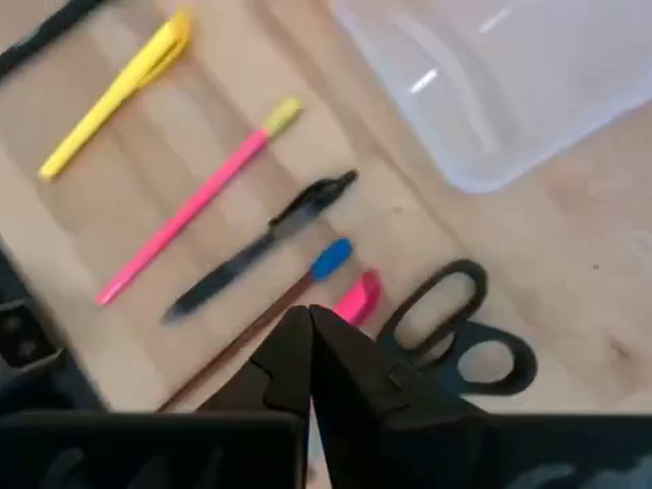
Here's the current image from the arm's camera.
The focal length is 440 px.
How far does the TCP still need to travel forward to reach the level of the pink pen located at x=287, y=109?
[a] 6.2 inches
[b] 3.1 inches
a
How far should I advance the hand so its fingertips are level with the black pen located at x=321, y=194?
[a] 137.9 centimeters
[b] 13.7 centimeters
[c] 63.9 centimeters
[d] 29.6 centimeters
b
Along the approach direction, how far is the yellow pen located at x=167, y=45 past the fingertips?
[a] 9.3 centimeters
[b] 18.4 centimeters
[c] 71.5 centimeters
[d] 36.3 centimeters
b
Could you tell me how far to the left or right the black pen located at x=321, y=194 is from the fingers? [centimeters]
Right: 2.0 centimeters.
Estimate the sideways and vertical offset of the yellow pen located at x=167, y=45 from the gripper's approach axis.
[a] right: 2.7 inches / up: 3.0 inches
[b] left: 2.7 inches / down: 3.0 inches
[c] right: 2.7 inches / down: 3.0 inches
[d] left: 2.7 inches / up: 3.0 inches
d
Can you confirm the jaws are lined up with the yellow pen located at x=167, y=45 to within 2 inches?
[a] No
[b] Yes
a
